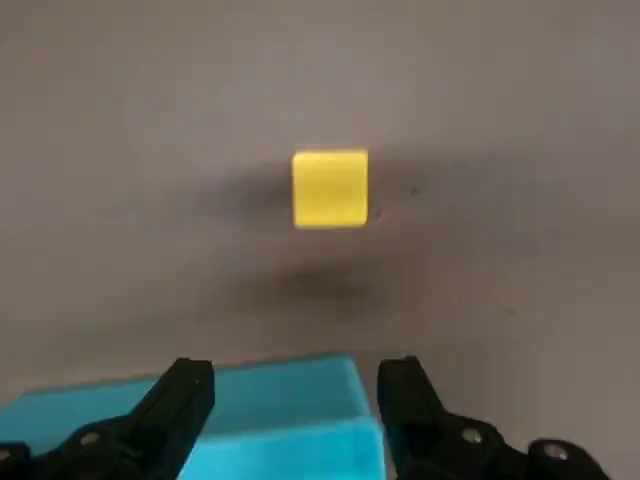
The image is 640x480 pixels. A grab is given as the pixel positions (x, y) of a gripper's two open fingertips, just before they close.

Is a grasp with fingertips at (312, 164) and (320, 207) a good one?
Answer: No

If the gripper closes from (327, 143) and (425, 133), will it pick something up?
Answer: No

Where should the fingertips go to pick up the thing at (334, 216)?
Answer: [[279, 188], [376, 185]]

